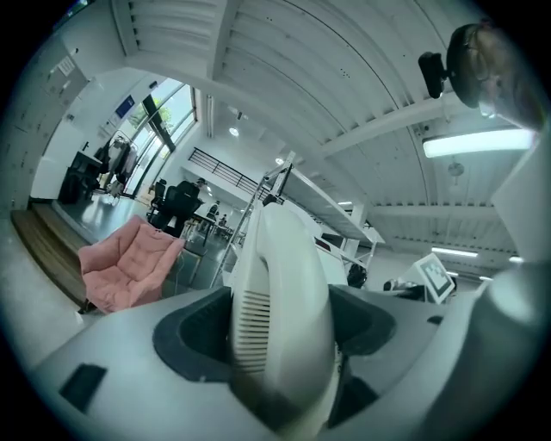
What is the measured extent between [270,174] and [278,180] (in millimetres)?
413

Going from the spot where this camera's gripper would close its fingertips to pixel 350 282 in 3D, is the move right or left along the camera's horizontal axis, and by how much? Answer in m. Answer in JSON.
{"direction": "right", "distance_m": 1.101}

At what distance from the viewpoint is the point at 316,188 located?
3.963 feet

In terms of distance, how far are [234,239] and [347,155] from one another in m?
2.083

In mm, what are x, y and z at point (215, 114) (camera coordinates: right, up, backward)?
(-2890, 4951, -4652)

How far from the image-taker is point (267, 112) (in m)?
1.425

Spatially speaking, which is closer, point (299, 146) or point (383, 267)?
point (299, 146)

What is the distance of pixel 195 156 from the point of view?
5.956 metres

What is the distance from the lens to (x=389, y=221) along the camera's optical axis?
9.362 feet

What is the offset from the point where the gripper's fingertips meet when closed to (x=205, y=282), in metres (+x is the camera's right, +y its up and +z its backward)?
(-1.033, -0.811, -1.479)

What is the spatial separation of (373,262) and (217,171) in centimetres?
863.9

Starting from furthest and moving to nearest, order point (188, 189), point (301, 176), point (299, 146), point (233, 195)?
point (233, 195)
point (299, 146)
point (188, 189)
point (301, 176)

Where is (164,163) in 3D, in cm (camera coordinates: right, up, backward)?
(-503.0, 258.6, -433.4)

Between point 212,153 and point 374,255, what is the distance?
9.359m

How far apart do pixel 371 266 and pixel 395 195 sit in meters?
3.695

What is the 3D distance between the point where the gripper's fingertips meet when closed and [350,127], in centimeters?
198.7

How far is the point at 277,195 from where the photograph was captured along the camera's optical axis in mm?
999

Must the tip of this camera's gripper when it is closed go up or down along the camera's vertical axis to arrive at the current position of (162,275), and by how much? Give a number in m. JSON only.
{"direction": "down", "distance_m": 0.363}

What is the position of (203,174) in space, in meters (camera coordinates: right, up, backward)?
(-3.977, 2.532, -6.144)

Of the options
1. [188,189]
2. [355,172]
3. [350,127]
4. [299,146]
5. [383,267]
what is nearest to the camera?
[350,127]

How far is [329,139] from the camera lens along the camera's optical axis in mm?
1679

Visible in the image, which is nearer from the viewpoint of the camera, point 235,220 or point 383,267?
point 383,267

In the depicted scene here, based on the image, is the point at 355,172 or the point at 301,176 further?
the point at 355,172

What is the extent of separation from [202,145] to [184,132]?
149.6cm

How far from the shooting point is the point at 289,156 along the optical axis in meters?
1.067

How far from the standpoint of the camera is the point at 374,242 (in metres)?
1.852

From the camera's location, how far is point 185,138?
15.385ft
